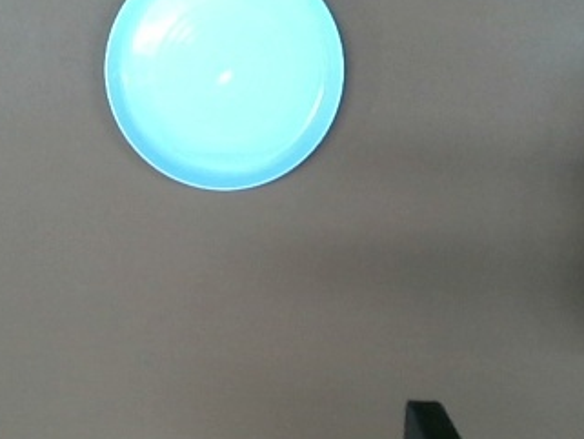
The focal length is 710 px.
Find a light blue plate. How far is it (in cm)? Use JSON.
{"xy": [224, 71], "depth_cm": 55.8}
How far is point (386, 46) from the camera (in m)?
0.560
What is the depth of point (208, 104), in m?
0.563
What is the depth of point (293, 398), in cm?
60.2
